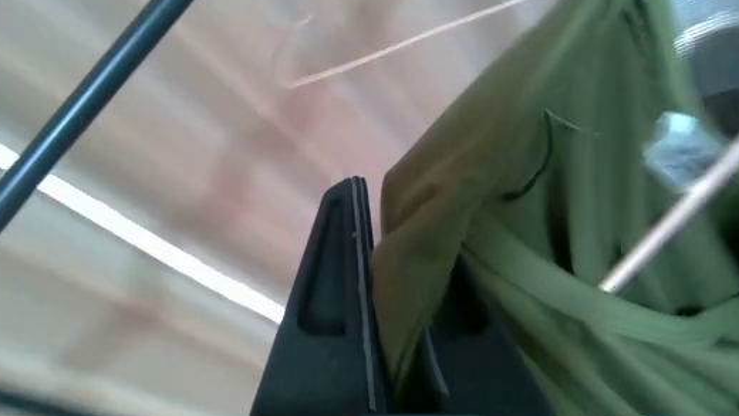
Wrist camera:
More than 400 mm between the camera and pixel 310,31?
Yep.
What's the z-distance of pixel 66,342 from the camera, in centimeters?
About 63.1 cm.
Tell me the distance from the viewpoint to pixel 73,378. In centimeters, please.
About 64.6 cm.
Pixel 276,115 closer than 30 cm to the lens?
Nope.
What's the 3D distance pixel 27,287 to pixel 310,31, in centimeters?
About 53.3 cm.
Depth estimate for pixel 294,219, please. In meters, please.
About 0.773 m.
